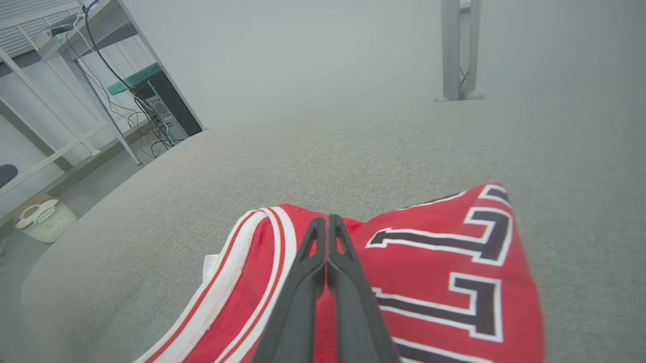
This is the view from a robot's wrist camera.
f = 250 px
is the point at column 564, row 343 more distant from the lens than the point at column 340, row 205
No.
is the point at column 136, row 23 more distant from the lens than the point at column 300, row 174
Yes.
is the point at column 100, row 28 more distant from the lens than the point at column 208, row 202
Yes.
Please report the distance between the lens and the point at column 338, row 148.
Approx. 308 mm.
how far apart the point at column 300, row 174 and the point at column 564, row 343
Approx. 240 mm.
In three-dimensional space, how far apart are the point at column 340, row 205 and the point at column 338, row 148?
Approx. 105 mm.
